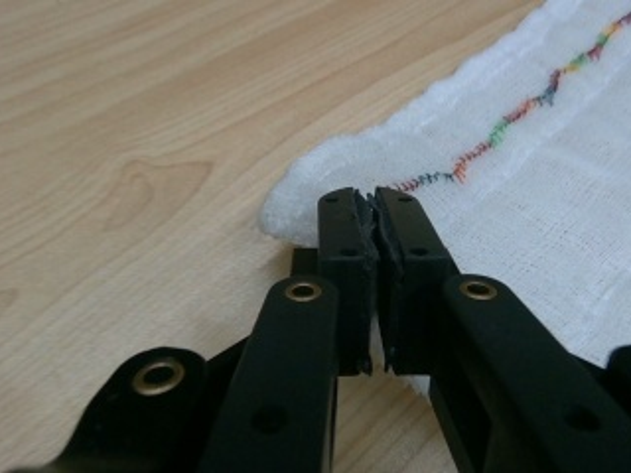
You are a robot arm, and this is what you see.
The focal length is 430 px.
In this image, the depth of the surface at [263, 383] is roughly 2.3 in.
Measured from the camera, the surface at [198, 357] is 2.6 in away.
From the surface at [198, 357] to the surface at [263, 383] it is 0.6 in.
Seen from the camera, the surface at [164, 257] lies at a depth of 5.1 in.
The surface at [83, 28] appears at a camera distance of 6.8 in.
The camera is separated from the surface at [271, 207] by 4.8 in.
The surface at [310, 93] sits 6.3 in from the camera.
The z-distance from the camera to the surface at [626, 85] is 6.6 in.
